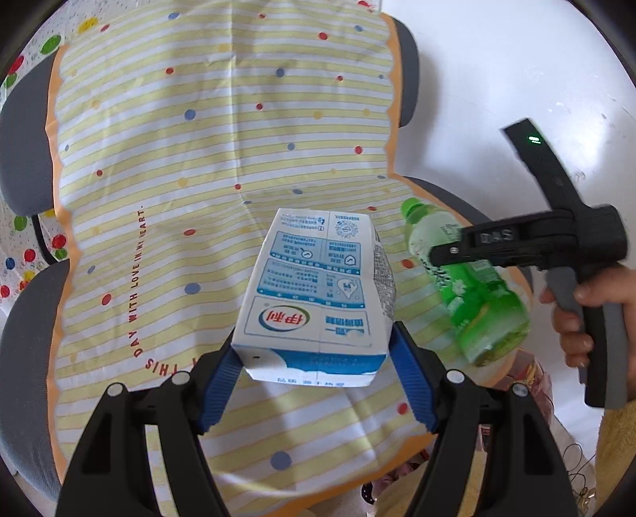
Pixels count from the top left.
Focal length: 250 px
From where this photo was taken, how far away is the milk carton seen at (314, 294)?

~11.2 centimeters

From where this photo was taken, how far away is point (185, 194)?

~30.2 centimeters

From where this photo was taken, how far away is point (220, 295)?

~20.3 centimeters

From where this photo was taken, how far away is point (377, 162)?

~41.9 centimeters

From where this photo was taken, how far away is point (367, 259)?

~13.5 centimeters

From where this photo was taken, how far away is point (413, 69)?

~32.8 centimeters

